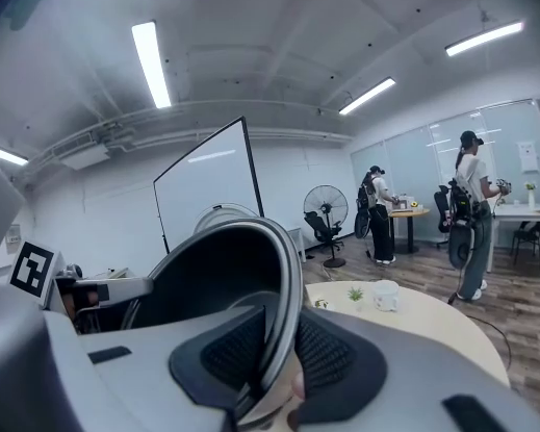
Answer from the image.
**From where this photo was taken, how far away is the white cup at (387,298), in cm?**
42

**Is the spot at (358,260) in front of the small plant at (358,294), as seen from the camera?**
no

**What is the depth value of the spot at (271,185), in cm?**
341

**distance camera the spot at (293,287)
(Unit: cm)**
10

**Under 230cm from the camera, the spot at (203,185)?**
yes

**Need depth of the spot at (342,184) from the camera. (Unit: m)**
3.98

